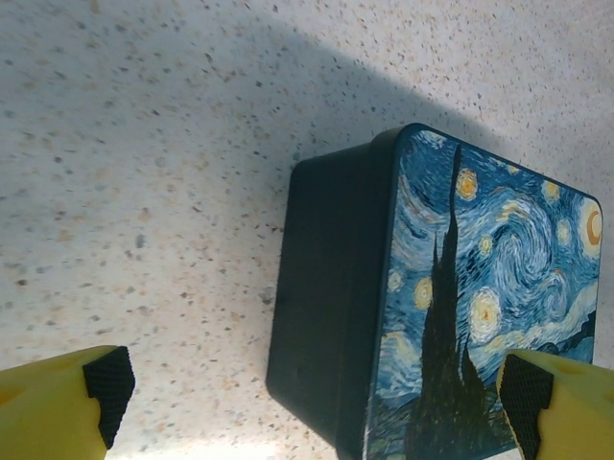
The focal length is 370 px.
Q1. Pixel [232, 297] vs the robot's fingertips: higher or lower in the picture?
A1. higher

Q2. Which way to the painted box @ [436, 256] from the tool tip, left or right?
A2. right

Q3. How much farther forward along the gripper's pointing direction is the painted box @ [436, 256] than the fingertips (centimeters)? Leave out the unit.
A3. 5.1

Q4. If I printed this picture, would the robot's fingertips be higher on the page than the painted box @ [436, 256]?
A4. no

